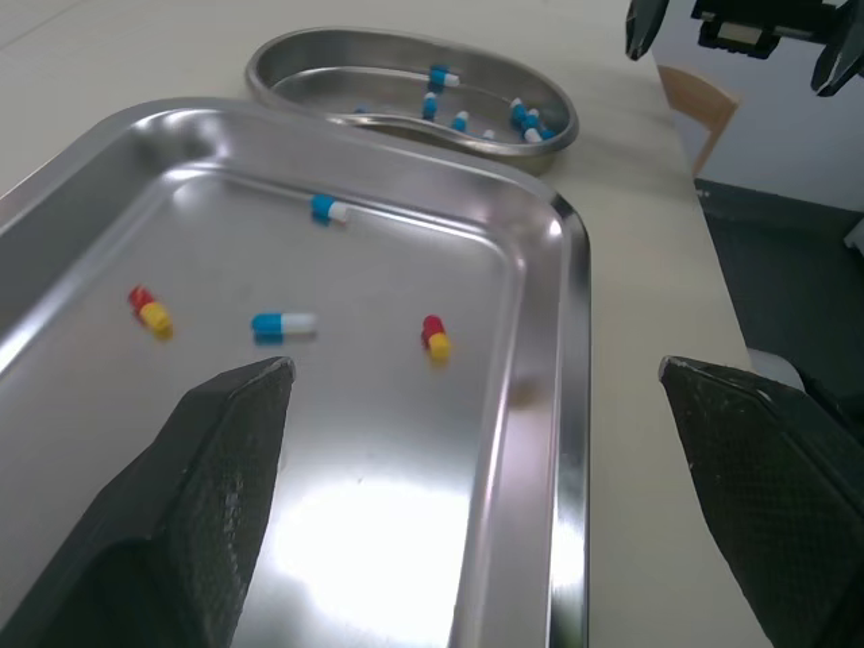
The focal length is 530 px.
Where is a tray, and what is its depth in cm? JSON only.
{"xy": [326, 73], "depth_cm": 33.1}
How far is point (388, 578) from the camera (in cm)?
14.7
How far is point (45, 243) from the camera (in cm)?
19.9
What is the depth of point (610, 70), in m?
0.406
